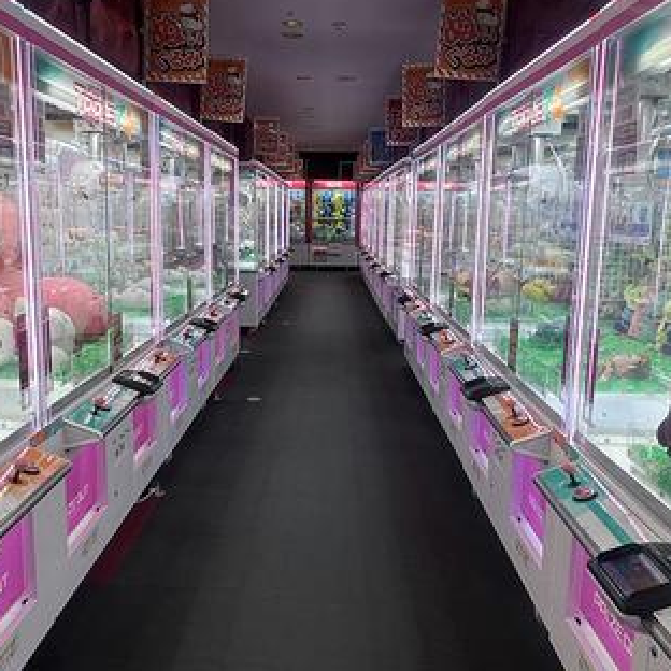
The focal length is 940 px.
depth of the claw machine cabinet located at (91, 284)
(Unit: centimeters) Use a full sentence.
The claw machine cabinet located at (91, 284) sits 288.6 centimeters from the camera.
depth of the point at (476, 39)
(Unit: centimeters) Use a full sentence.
The point at (476, 39) sits 410.5 centimeters from the camera.
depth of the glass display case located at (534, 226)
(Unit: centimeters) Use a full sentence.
The glass display case located at (534, 226) sits 317.3 centimeters from the camera.
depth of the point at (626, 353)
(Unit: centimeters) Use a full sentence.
The point at (626, 353) sits 222.1 centimeters from the camera.
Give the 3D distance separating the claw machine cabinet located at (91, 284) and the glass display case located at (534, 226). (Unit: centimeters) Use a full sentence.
The distance of the claw machine cabinet located at (91, 284) from the glass display case located at (534, 226) is about 148.1 centimeters.
